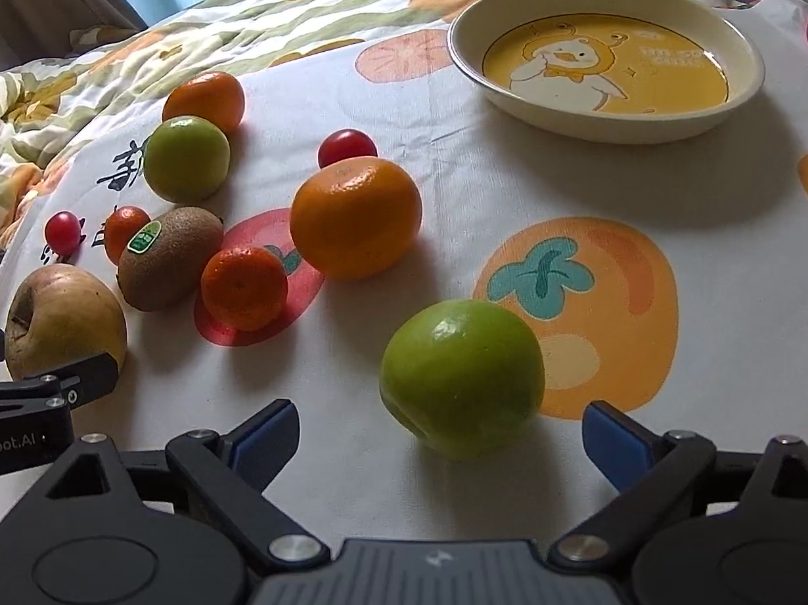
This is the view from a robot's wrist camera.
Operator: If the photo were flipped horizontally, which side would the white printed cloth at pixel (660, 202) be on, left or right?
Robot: left
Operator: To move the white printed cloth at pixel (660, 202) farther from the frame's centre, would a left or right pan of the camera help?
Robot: left
